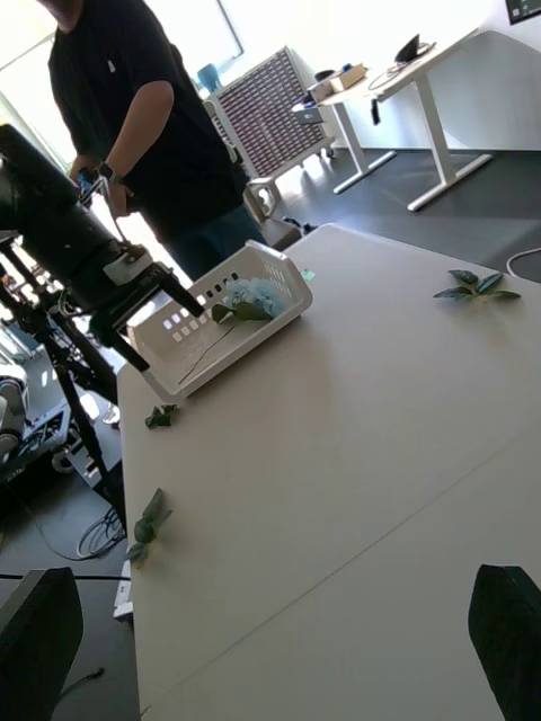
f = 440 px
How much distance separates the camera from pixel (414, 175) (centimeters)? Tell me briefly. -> It's 314.9 cm away.
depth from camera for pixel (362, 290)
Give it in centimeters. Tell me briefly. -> 87.9 cm or so.
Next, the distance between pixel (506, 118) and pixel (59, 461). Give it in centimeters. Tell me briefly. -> Roughly 318.1 cm.
